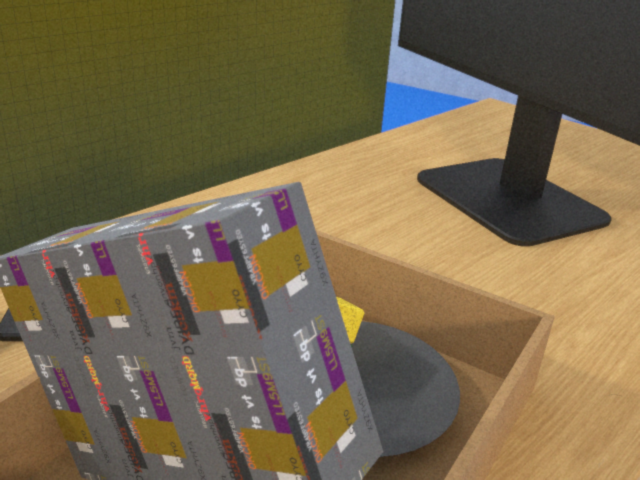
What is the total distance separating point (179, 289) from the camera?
304 millimetres

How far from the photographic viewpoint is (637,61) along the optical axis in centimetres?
65.4

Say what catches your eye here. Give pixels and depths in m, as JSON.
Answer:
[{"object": "monitor", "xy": [548, 80], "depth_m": 0.760}]

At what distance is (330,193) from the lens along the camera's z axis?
85.1 centimetres

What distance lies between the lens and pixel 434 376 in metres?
0.52

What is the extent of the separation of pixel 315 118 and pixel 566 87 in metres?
0.68

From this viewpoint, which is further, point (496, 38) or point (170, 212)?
point (496, 38)

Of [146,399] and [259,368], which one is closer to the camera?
[259,368]

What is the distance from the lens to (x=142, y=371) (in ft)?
1.13

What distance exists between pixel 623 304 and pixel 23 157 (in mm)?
809

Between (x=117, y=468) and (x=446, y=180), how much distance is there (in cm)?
61.4

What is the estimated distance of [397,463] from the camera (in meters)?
0.46

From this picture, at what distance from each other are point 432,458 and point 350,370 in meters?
0.17

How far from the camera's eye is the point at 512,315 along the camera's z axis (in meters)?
0.52

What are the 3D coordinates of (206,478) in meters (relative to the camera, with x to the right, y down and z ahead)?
(-0.061, 0.129, 0.347)

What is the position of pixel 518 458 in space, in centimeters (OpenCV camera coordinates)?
(14.6, 16.0, 47.2)

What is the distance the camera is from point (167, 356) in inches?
12.91

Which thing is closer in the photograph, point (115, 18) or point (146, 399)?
point (146, 399)
